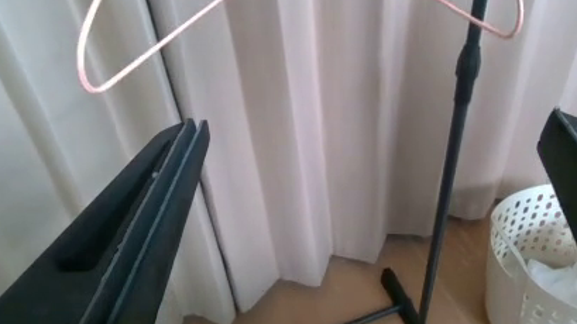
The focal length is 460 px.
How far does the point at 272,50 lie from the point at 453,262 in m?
0.898

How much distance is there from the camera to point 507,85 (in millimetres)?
1082

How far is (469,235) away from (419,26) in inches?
30.18

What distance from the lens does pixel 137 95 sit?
2.687ft

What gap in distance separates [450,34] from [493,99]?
263 millimetres

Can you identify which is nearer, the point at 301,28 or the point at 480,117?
the point at 301,28

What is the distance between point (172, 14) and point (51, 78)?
218 millimetres

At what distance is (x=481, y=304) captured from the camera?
1246mm

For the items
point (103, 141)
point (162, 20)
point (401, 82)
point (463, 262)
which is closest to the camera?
point (162, 20)

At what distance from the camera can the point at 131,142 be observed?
35.84 inches

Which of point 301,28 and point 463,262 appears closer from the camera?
point 301,28

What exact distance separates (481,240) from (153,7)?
1.170m

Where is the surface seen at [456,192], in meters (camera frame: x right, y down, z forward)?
(0.504, 0.090, 1.345)

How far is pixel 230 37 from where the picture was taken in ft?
2.770

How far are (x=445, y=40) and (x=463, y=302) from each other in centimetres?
73.8

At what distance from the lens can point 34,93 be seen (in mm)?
751

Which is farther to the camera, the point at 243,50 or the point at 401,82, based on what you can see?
the point at 401,82

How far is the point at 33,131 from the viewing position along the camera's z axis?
81.2 centimetres

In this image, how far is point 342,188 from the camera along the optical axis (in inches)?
46.64

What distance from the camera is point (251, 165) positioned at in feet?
3.394

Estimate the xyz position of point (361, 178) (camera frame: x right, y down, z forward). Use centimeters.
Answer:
(18.4, 3.9, 114.0)

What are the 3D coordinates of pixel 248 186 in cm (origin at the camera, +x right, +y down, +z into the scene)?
(-8.6, 5.4, 105.7)

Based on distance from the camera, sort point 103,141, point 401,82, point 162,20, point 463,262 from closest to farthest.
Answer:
point 162,20
point 103,141
point 401,82
point 463,262
